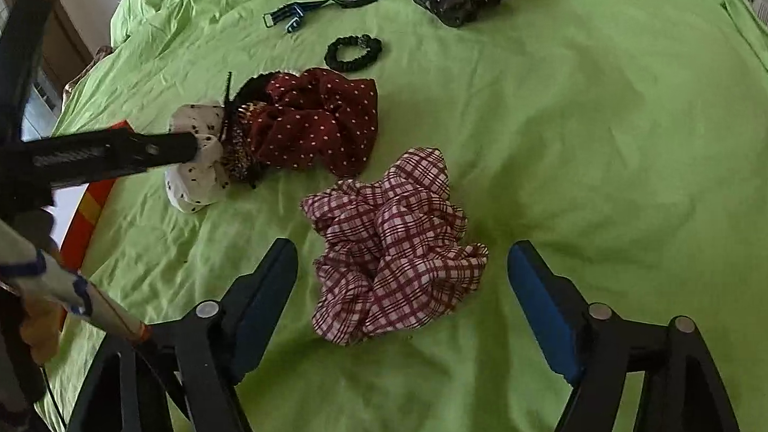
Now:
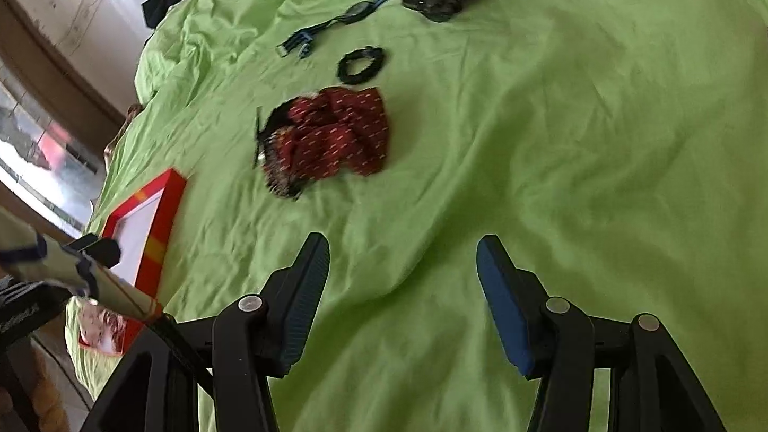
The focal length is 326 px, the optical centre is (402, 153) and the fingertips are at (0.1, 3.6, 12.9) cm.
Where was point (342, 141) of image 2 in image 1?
[324, 132]
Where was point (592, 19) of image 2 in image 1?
[613, 63]
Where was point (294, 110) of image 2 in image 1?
[274, 84]
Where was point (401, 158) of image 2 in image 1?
[387, 166]
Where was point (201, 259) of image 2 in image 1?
[136, 231]
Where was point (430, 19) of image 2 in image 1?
[442, 21]
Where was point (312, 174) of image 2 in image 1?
[279, 163]
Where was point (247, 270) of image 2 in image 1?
[185, 257]
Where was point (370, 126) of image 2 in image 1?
[358, 121]
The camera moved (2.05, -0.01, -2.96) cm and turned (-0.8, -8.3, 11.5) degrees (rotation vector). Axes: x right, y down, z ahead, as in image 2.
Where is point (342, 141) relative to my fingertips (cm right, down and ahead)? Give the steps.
Match in image 1: (324, 132)
Lens distortion: small
With the camera's turn undone = (324, 132) rotated by (0.8, 8.3, -11.5) degrees = (369, 139)
Disparity in x = 369 - 342 = 27 px
Pixels from centre = 369 - 402 = -33 px
Depth = (focal length × move right - pixels from centre × move ahead) / disparity = (326 × 2.05 - (-33) × (-2.96)) / 27 = (668.3 - 97.68) / 27 = 570.62 / 27 = 21.1 cm
Right of the camera = (x - centre x) × depth / focal length = (342 - 402) × 21.1 / 326 = -3.9 cm
Down from the camera = (y - centre y) × depth / focal length = (141 - 153) × 21.1 / 326 = -0.8 cm
From the fingertips = (right, down, depth) - fingertips = (-3.9, -0.8, 21.1) - (0.1, 3.6, 12.9) = (-4.0, -4.4, 8.2) cm
Between the fingers? no
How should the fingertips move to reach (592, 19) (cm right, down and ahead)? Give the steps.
Match in image 1: (613, 63)
Lens distortion: large, but it mostly cancels out here
With the camera's turn undone = (613, 63) rotated by (0.8, 8.3, -11.5) degrees = (662, -2)
Disparity in x = 662 - 592 = 70 px
Pixels from centre = 662 - 402 = 260 px
Depth = (focal length × move right - pixels from centre × move ahead) / disparity = (326 × 2.05 - 260 × (-2.96)) / 70 = (668.3 - (-769.6)) / 70 = 1437.9 / 70 = 20.5 cm
Right of the camera ≈ 14.6 cm
Down from the camera ≈ -10.3 cm
From the fingertips = (right, down, depth) - fingertips = (14.6, -10.3, 20.5) - (0.1, 3.6, 12.9) = (14.5, -13.9, 7.6) cm
Between the fingers? no
